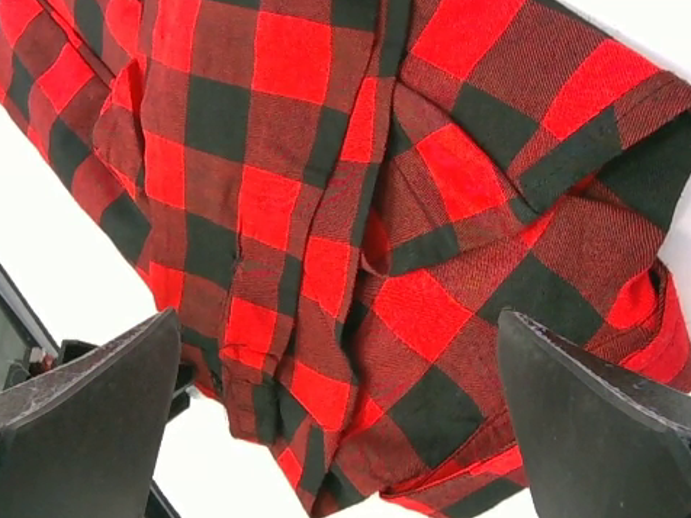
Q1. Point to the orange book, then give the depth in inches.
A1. Not in this picture

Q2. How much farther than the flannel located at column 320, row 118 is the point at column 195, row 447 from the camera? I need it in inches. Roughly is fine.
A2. About 5 inches

